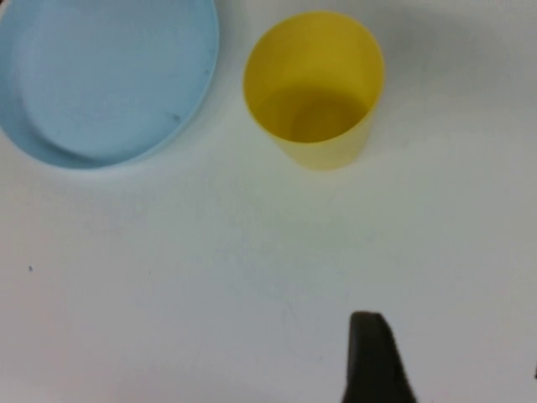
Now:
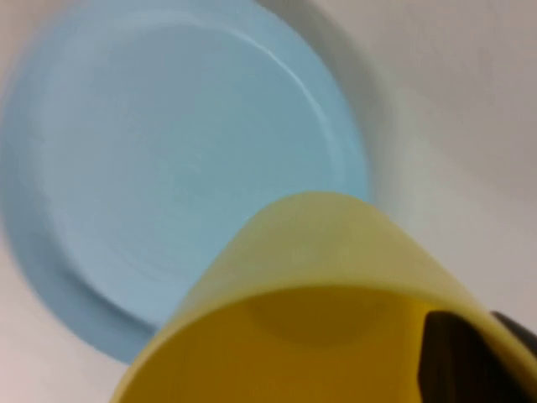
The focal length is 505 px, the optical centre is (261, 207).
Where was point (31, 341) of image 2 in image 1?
[86, 221]
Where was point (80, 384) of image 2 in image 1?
[125, 246]
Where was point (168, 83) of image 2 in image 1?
[161, 18]
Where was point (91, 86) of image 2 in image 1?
[114, 34]
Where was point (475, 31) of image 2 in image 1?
out of view
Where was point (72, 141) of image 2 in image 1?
[105, 71]
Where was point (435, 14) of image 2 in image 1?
out of view
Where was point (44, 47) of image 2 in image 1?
[84, 20]
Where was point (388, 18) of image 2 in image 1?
out of view
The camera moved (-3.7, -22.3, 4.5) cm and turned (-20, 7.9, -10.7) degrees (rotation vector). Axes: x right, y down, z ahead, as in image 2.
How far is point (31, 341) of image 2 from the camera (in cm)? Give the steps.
In image 1: (86, 221)
Lens distortion: small
Corrected for the turn = (86, 221) rotated by (20, -7.9, 10.7) degrees = (6, -11)
Shift in y = -11 - 341 = -352 px
Pixels from centre = -11 - 207 = -218 px
Depth = (focal length * move down - pixels from centre * move ahead) / shift = (505 * (-22.3) - (-218) * 4.5) / (-352) = (-11261.5 - (-981)) / (-352) = -10280.5 / (-352) = 29.2 cm
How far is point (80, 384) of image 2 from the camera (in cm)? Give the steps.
In image 1: (125, 246)
Lens distortion: small
Corrected for the turn = (125, 246) rotated by (20, -7.9, 10.7) degrees = (51, 28)
Shift in y = 28 - 384 = -356 px
Pixels from centre = 28 - 207 = -179 px
Depth = (focal length * move down - pixels from centre * move ahead) / shift = (505 * (-22.3) - (-179) * 4.5) / (-356) = (-11261.5 - (-805.5)) / (-356) = -10456 / (-356) = 29.4 cm
